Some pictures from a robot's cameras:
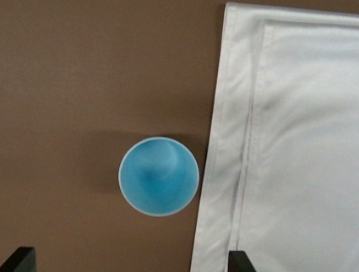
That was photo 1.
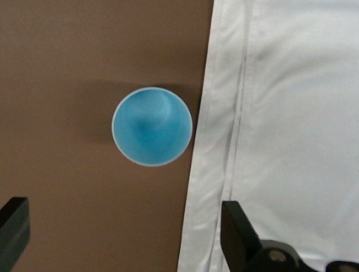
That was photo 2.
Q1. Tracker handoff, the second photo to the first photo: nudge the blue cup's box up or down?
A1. down

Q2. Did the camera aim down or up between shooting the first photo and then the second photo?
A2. down

